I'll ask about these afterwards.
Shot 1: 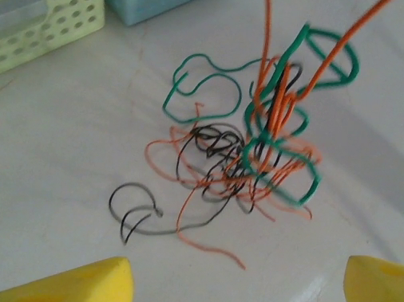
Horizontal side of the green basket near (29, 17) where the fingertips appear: right
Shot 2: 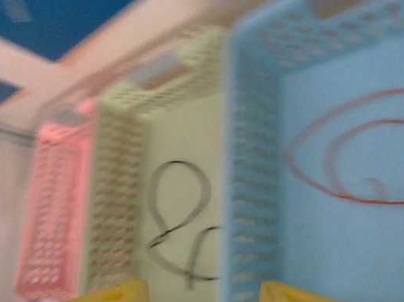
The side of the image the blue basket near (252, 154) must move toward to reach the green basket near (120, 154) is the left.
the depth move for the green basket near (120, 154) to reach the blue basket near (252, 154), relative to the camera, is closer
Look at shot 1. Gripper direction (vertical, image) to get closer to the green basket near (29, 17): up.
